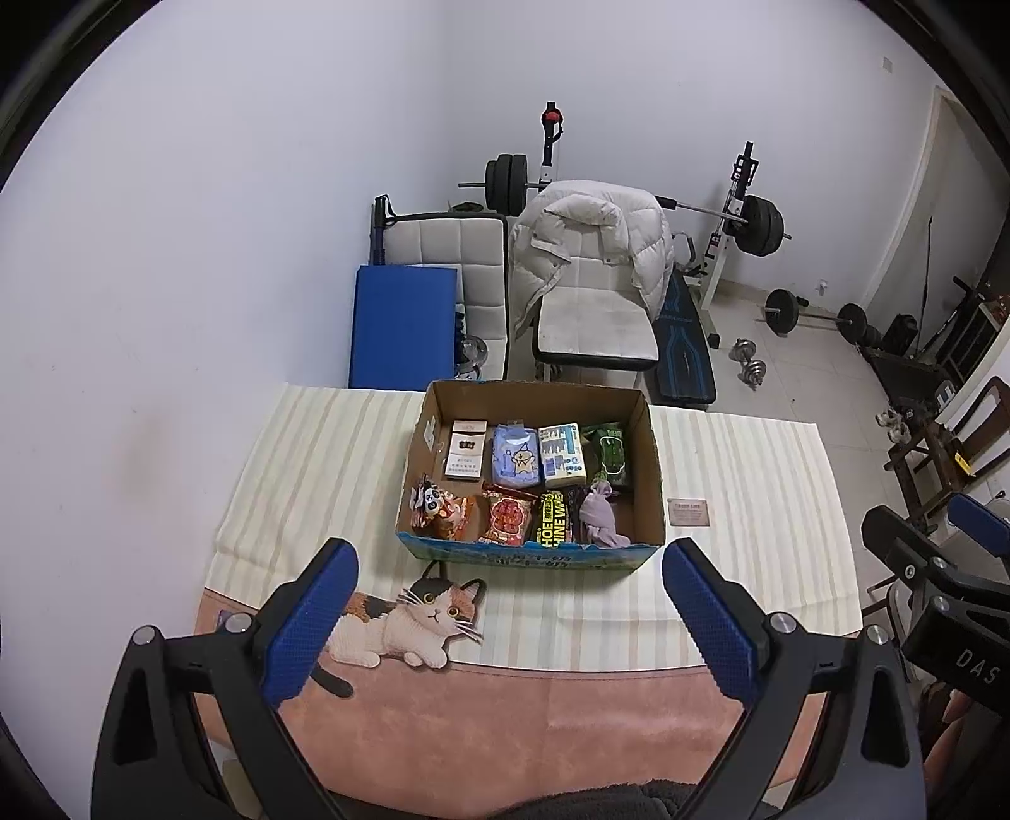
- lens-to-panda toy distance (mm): 511
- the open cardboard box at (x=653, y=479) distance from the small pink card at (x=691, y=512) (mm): 139
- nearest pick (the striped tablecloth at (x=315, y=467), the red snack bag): red snack bag
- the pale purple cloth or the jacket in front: pale purple cloth
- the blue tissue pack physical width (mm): 71
